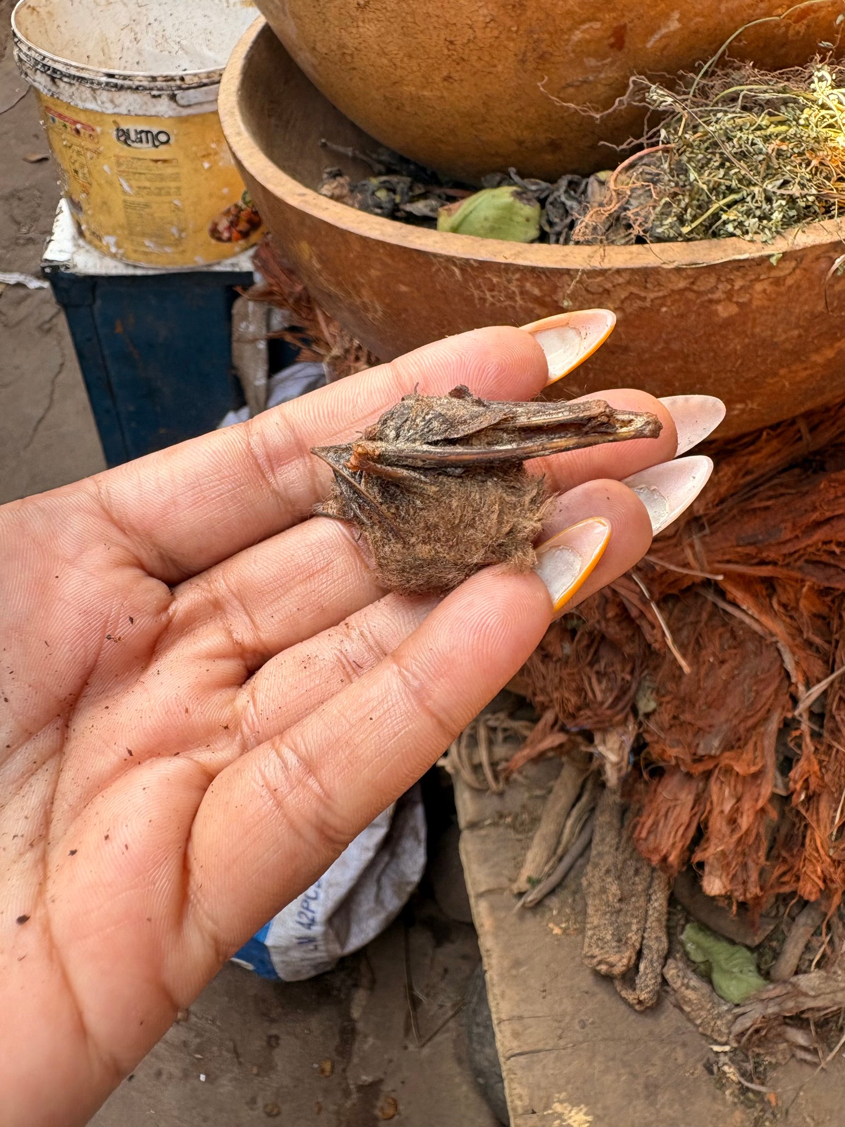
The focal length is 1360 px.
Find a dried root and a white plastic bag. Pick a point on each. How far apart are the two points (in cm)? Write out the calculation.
Dried root: pixel (623, 906), depth ≈ 54.7 cm
White plastic bag: pixel (345, 898), depth ≈ 62.2 cm
Offset in the image plane ≈ 11.7 cm
Depth offset = 62.2 − 54.7 = 7.5 cm
Total distance = √(offset in the image plane² + depth offset²) = √(11.7² + 7.5²) = 13.9 cm
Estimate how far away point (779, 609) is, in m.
0.522
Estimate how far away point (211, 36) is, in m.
0.757
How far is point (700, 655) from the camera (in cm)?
52.8
